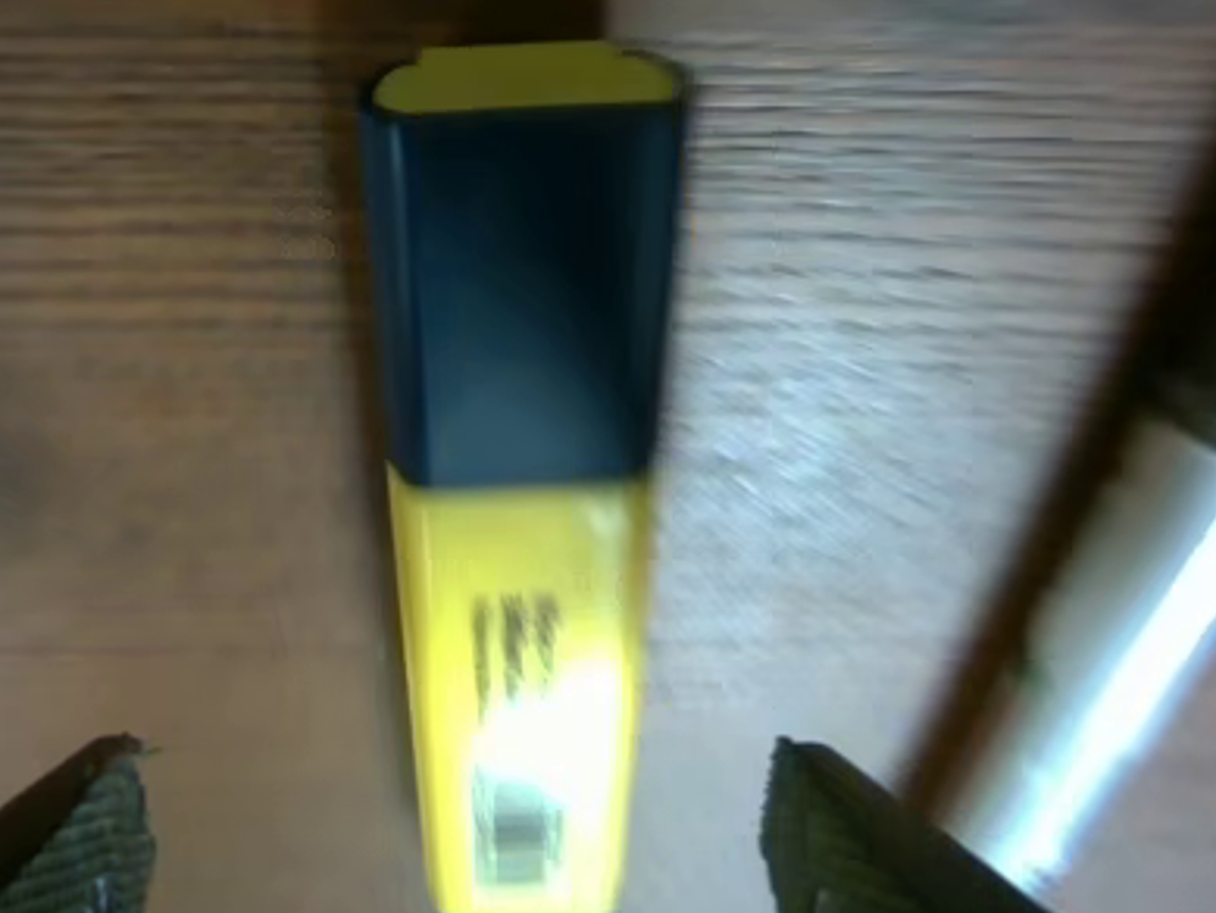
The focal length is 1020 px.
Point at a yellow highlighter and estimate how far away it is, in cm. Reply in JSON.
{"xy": [517, 136], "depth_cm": 7.2}
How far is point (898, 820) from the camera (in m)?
0.074
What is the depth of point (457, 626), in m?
0.100
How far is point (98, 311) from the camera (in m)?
0.096
